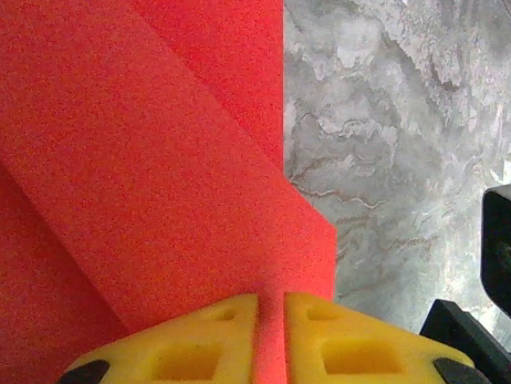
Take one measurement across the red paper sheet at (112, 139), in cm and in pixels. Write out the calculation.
Actual size ~ 2.9 cm
Edge pixels: (36, 208), (189, 71)
Size in the image = sqrt((189 - 36)**2 + (208 - 71)**2) = 205 px
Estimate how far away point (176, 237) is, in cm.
7.1
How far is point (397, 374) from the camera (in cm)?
6.0
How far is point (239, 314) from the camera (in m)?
0.079
